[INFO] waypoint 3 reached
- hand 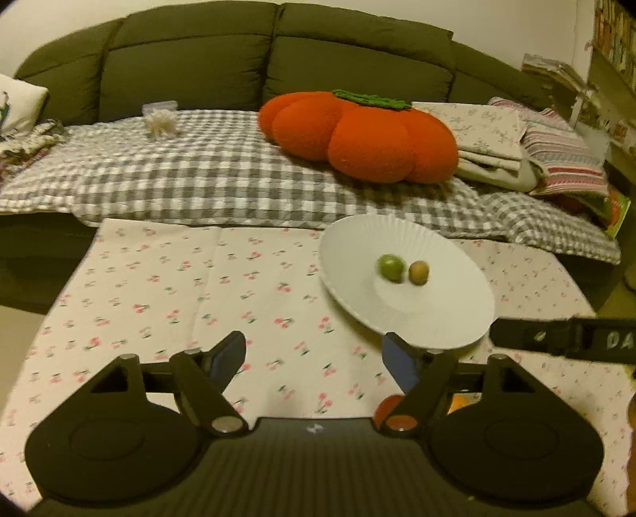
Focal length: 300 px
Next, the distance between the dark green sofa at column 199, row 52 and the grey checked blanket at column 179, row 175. 0.609 m.
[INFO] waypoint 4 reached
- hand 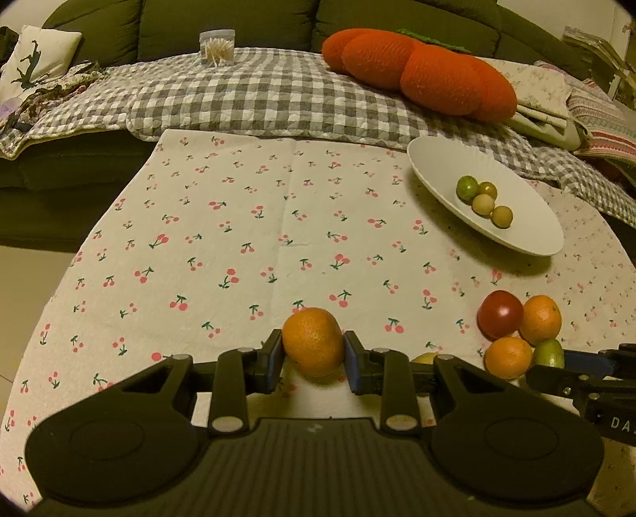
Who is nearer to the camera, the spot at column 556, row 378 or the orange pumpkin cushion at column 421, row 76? The spot at column 556, row 378.
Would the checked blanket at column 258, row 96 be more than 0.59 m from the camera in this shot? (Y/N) N.
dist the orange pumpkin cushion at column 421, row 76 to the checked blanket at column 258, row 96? 0.228 m.
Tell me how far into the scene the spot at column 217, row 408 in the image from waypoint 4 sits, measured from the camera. 0.065 m.
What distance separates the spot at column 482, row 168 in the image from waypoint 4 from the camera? 0.339 m.
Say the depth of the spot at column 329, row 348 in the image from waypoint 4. 0.132 m.
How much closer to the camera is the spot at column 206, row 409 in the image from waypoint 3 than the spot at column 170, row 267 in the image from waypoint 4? 0.145 m.
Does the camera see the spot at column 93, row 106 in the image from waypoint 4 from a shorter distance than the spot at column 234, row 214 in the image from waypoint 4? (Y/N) N.
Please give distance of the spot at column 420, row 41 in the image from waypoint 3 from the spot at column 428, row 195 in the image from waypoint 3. 0.673 m.
